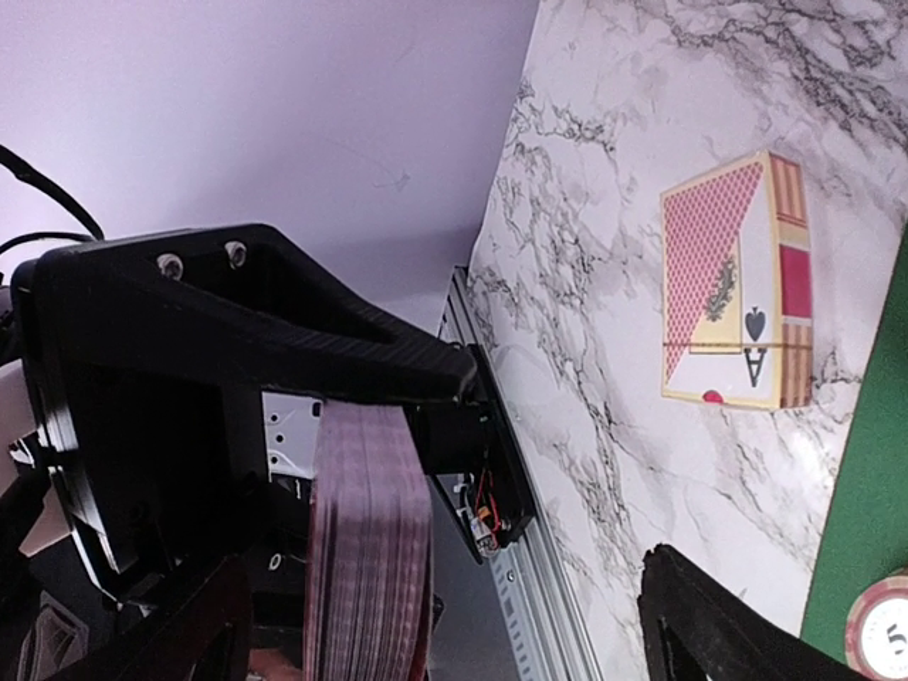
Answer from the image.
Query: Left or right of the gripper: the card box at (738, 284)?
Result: right
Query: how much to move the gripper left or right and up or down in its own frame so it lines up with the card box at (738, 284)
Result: 10.5 centimeters right, then 3.8 centimeters up
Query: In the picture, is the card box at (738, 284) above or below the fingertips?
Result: above
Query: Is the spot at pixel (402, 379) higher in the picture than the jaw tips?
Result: yes
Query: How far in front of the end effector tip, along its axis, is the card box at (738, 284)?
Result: 8.4 centimeters
